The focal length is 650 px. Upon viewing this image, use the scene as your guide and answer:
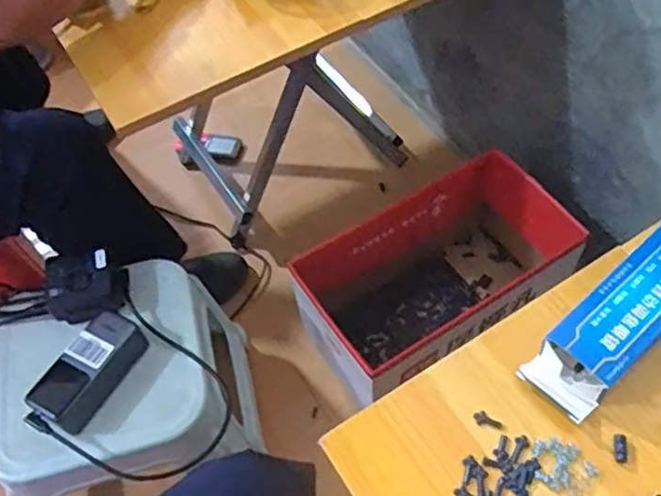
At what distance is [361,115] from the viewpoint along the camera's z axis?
4.266ft

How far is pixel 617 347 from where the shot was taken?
0.453 metres

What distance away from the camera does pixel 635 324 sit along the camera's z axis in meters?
0.463

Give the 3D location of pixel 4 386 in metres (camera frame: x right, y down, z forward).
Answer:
(-0.386, 0.164, 0.799)

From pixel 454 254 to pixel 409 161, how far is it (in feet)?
0.906

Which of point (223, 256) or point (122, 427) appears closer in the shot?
point (122, 427)

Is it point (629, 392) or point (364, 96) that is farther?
point (364, 96)

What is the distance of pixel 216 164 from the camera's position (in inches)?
51.50

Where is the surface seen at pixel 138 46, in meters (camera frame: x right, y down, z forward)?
(-0.222, -0.235, 0.774)

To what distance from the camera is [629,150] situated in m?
0.885

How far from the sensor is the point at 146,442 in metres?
0.749

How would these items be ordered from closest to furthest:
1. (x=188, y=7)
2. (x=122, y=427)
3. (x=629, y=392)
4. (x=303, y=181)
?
(x=629, y=392) < (x=122, y=427) < (x=188, y=7) < (x=303, y=181)

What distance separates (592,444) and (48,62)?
139.9cm

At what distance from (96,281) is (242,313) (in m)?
0.364

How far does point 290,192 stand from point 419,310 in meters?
0.378

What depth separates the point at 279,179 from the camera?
1.290m

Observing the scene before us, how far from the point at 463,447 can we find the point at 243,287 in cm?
76.4

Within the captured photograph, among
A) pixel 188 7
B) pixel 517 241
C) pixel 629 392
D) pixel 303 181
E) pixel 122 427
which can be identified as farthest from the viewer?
pixel 303 181

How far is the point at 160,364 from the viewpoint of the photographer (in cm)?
79.1

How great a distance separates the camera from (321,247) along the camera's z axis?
0.949 m

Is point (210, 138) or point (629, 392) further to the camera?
point (210, 138)

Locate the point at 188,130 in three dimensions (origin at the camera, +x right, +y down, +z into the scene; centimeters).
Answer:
(-27.8, -23.0, 130.5)

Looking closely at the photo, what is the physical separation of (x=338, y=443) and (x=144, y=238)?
2.890 feet
